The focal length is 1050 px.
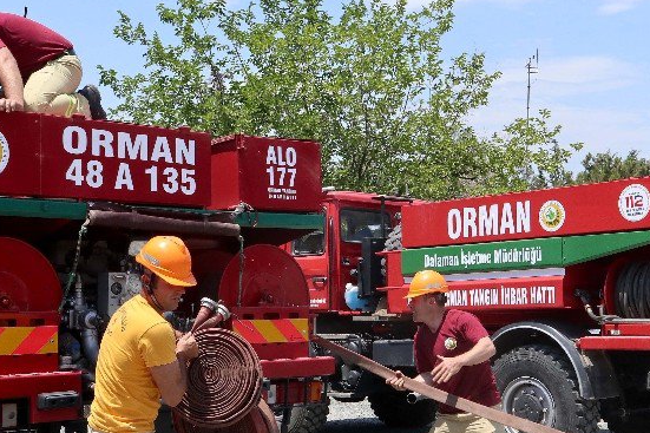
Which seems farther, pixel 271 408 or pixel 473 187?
pixel 473 187

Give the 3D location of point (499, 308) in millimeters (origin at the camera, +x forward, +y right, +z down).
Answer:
(9988, 1678, 883)

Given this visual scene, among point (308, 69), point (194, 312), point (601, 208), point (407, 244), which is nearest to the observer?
point (194, 312)

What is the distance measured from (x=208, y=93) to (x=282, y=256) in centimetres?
1937

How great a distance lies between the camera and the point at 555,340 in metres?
9.31

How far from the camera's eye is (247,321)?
6205 mm

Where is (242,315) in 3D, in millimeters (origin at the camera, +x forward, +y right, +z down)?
(6193, -484, 583)

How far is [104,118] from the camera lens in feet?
21.8

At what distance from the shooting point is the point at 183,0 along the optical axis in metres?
26.2

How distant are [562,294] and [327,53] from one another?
14528 millimetres

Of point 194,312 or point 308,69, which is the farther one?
point 308,69

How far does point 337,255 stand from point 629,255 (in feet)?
11.5

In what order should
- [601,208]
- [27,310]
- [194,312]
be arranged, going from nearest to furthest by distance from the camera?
[27,310] → [194,312] → [601,208]

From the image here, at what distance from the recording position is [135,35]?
87.8 ft

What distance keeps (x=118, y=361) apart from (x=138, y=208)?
4.84ft

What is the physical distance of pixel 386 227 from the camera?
479 inches

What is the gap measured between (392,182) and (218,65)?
18.9ft

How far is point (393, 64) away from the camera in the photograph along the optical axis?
23188mm

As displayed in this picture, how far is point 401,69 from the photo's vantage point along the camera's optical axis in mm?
23093

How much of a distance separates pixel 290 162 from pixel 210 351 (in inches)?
67.9

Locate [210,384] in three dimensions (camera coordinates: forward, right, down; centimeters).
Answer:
(532, -58, 85)

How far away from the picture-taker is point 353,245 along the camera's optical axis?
11.9 meters
